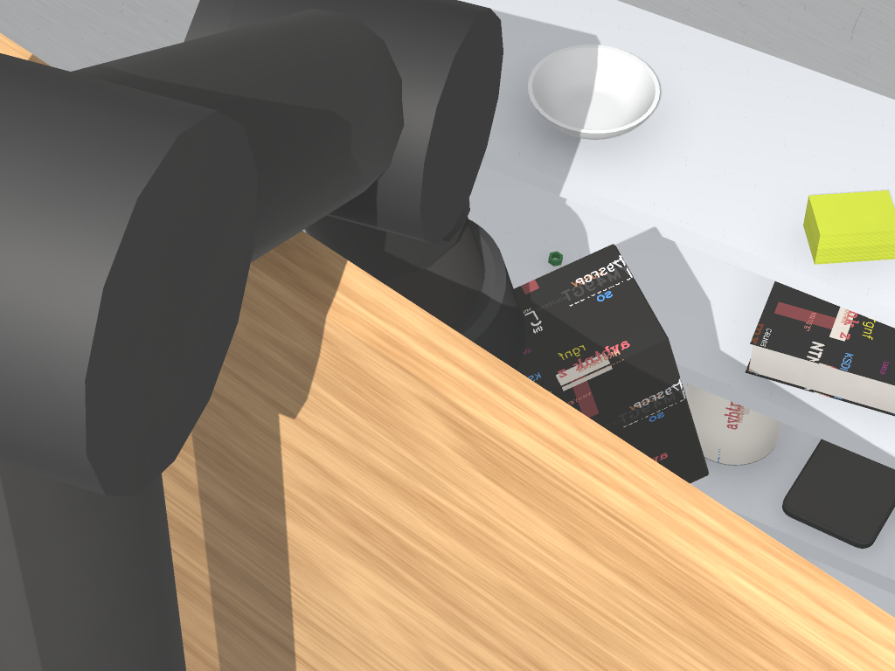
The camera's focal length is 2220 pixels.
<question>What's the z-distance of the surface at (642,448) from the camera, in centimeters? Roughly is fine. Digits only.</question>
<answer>94</answer>
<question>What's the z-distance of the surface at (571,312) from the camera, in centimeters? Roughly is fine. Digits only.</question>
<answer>92</answer>
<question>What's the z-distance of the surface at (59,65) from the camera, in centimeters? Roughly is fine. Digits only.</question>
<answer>257</answer>
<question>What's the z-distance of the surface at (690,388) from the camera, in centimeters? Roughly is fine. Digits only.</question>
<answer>163</answer>
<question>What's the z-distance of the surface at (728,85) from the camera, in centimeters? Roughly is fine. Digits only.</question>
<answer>155</answer>
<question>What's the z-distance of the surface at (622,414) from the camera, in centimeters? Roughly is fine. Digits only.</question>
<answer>92</answer>
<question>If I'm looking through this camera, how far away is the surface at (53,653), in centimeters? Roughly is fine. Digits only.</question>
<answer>49</answer>
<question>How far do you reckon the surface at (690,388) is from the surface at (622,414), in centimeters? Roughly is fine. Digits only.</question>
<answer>72</answer>
